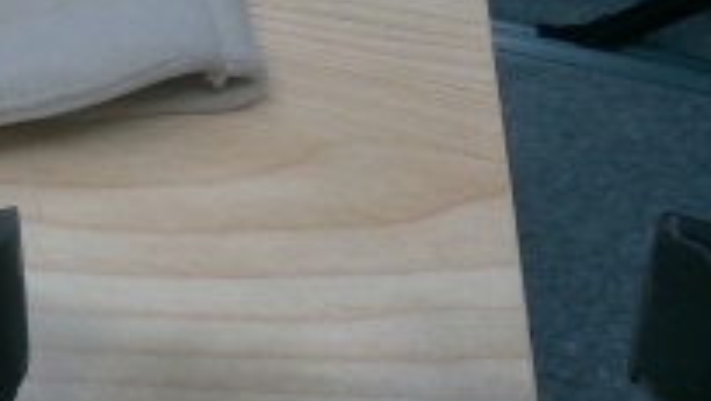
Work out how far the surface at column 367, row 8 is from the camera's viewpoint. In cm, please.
Depth: 20.5 cm.

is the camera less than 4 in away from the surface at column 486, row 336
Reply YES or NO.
NO.

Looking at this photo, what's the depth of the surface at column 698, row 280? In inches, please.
Approximately 3.4 in.

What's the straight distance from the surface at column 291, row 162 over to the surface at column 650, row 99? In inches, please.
About 47.5 in apart.

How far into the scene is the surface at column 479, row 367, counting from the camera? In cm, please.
I'd estimate 13.7 cm.

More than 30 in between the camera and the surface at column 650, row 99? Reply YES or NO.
YES.

